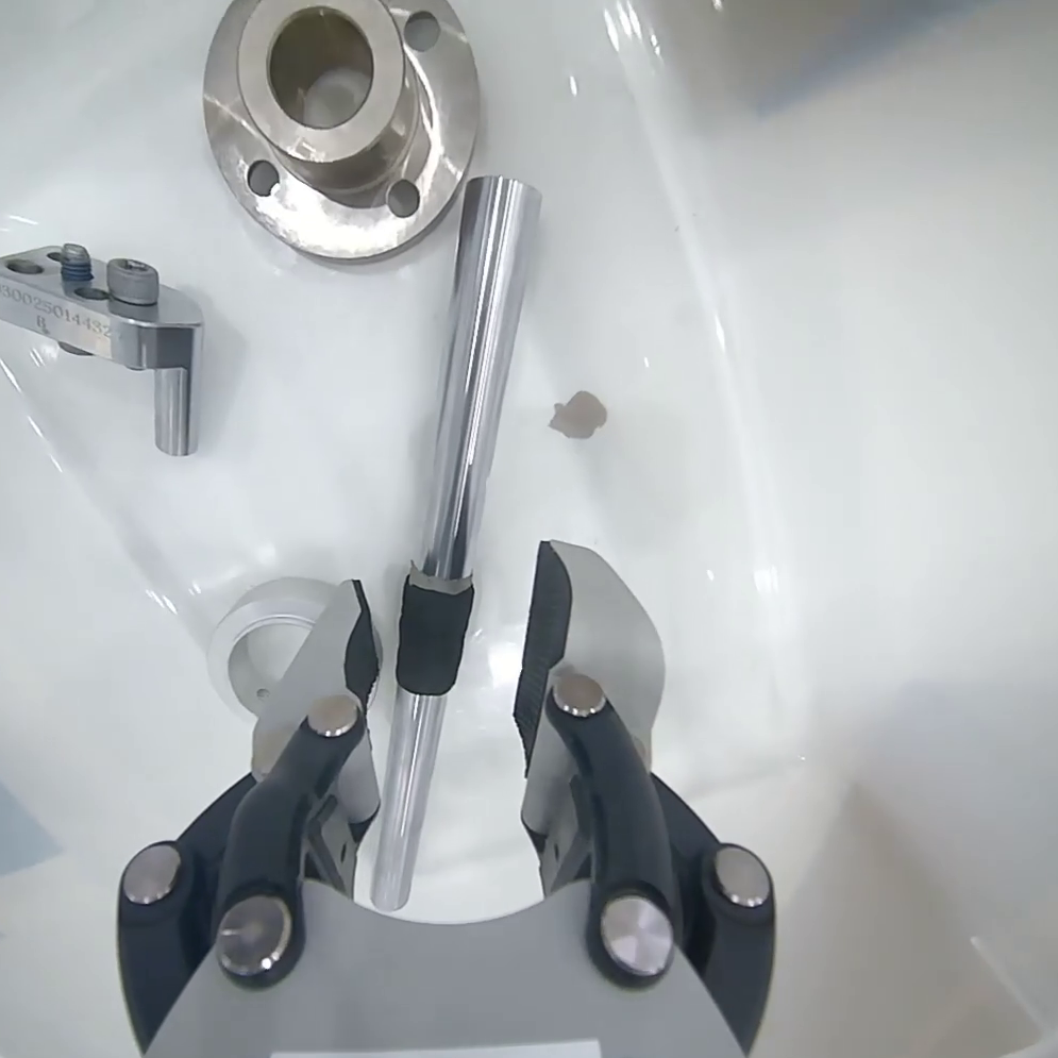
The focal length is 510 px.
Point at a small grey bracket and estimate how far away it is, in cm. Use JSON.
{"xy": [157, 337], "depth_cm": 10.9}
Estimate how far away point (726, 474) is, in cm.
14.2
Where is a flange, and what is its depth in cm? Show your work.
Location: (318, 80)
Edge pixels: (207, 129), (476, 129)
Span in pixels = 476 - 207 = 269 px
Actual span ≈ 6.0 cm
Depth = focal length · actual span / span in pixels = 510 · 6.0 / 269 = 11.4 cm
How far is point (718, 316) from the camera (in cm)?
12.6
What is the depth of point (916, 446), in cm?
13.3
